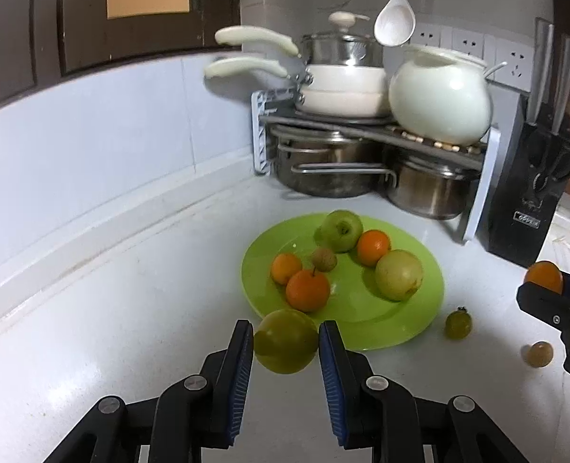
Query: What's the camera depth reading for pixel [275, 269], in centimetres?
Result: Estimated at 28.7 centimeters.
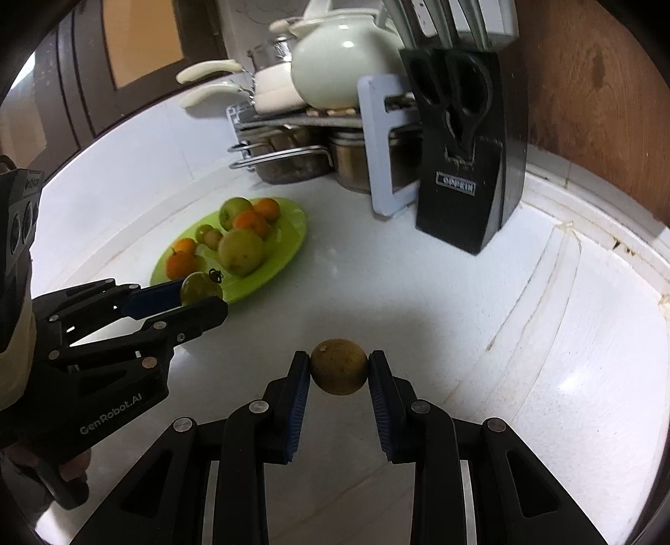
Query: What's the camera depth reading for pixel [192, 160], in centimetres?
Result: Estimated at 43.9 centimeters.
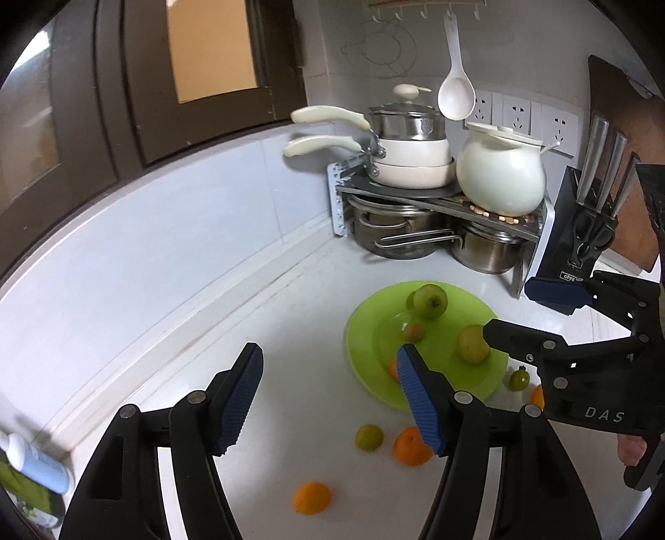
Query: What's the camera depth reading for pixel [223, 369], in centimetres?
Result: Estimated at 31.7 centimeters.
